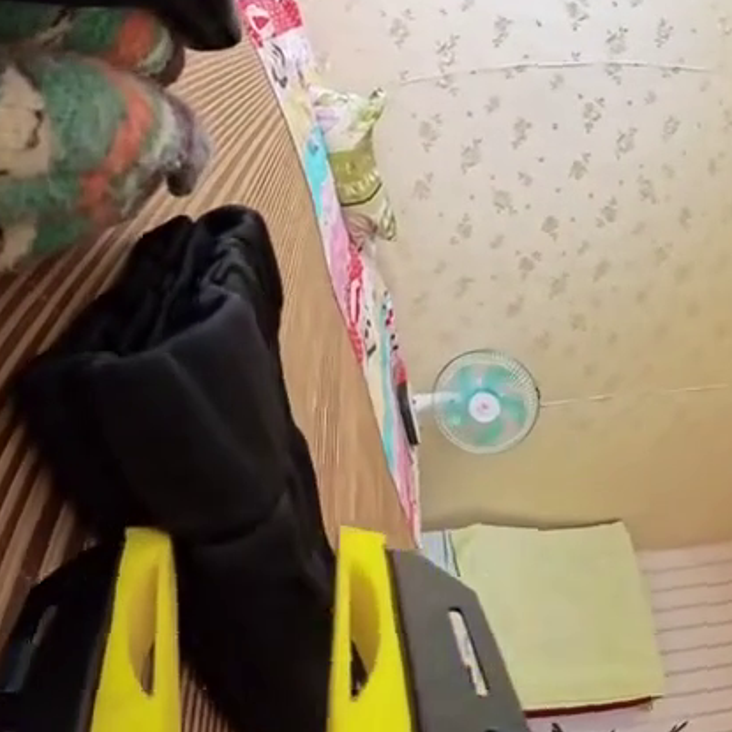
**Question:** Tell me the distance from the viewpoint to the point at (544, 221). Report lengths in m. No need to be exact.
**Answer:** 1.8

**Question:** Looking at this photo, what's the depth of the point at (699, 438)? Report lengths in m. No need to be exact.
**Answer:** 2.4

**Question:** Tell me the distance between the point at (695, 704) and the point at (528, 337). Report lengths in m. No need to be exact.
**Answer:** 2.2

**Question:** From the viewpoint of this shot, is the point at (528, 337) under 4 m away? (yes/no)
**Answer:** Yes.

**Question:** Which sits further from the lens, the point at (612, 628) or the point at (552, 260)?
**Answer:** point at (612, 628)

